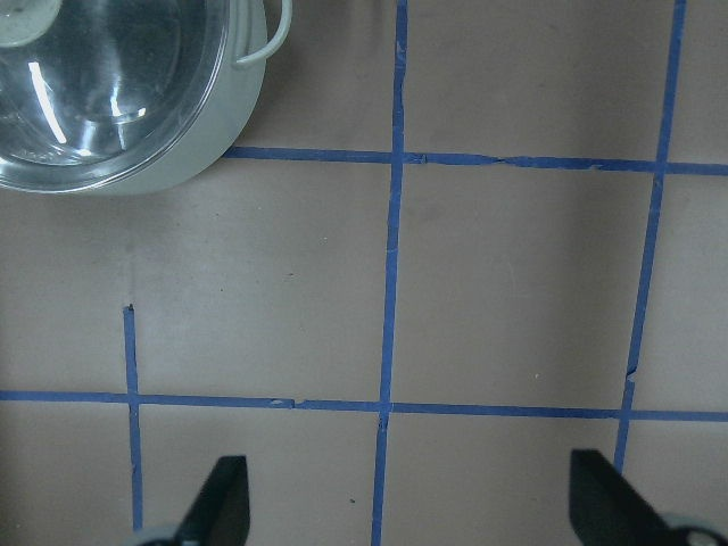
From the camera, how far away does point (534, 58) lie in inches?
17.88

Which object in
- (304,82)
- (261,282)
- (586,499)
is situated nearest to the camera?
(586,499)

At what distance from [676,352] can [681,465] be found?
0.12 m

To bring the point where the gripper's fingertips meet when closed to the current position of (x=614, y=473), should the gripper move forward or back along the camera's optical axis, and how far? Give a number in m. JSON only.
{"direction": "back", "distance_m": 0.032}

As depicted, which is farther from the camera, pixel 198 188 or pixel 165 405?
pixel 165 405

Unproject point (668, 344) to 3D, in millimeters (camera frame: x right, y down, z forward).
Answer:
(287, 68, 503)

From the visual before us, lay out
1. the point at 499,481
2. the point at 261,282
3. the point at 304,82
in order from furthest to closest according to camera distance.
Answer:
the point at 499,481 > the point at 261,282 > the point at 304,82

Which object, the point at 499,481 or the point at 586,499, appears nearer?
the point at 586,499

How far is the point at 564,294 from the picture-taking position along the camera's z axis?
1.619 feet

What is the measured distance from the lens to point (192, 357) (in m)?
0.51

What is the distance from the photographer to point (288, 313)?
19.56 inches

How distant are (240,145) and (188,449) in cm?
30.1

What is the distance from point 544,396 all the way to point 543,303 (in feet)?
0.31

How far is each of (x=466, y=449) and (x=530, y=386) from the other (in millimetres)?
89

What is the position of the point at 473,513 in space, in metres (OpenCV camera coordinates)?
(0.109, 0.244, 0.536)

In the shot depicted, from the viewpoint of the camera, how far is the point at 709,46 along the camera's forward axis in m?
0.45

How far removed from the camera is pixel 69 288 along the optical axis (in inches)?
19.37

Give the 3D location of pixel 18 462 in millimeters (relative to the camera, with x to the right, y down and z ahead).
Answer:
(-348, 190, 526)

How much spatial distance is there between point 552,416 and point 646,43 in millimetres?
348

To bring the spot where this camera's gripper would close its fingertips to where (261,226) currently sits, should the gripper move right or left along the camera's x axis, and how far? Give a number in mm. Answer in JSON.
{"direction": "left", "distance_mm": 108}

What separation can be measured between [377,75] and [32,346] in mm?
409

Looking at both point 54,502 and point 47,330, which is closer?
point 47,330

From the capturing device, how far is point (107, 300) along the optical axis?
49.5cm

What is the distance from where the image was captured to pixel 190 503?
1.753 feet

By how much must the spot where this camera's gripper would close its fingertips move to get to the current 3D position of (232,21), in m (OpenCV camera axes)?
(-0.094, -0.213, 0.166)

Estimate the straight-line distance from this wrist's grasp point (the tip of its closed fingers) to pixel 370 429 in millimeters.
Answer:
371

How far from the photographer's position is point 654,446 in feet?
1.71
